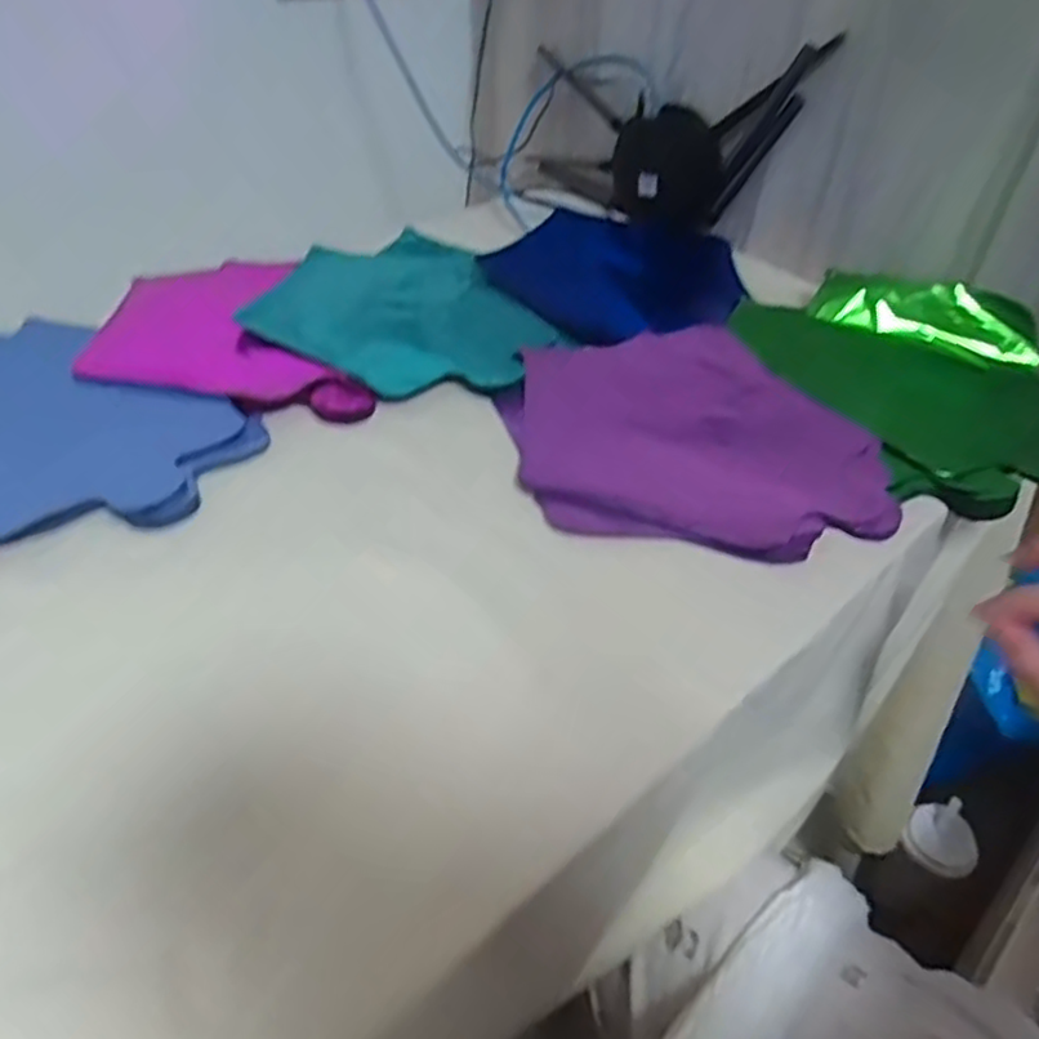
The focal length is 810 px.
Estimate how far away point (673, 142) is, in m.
0.756
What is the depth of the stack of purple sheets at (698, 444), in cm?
54.6
